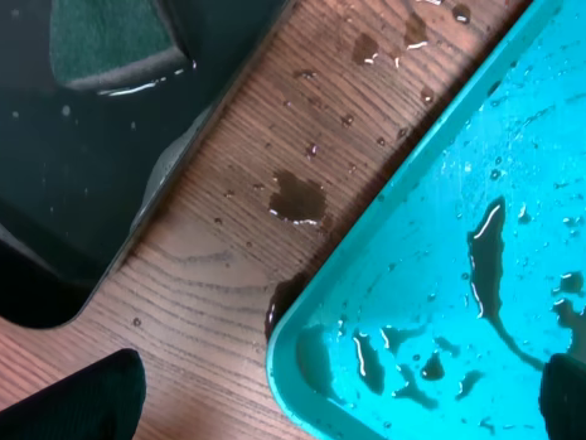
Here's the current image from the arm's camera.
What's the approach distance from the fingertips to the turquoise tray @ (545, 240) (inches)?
4.6
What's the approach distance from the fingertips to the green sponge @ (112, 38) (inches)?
4.5
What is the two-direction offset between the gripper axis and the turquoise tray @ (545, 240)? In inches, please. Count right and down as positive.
4.1, 1.0
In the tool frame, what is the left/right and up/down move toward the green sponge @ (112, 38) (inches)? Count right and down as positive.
-3.8, -2.7
